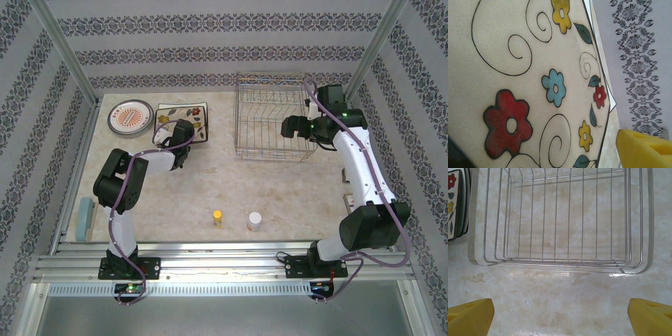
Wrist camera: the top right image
I need to know: is pixel 650,79 over 0.1 metres from the camera? Answer yes or no. yes
Tell me the distance from the viewpoint to pixel 655,56. Use m. Its depth is about 0.286 metres.
Tell me which of pixel 652,62 and pixel 491,147 is more distant from the lens. Pixel 652,62 is the more distant one.
Distance of pixel 631,71 relative to pixel 491,147 (m)? That's roughly 0.332 metres.
For this image, determine the depth of pixel 608,134. Use m. Close to 0.335 metres.
How far would I have to move to get from pixel 650,79 to pixel 613,121 in a straight line (m)? approx 0.139 metres
From this vantage point, how far off is pixel 631,71 (m)? I'd say 0.324 metres.
Would you say pixel 613,121 sits under 0.5 metres away from the camera? Answer yes or no. yes
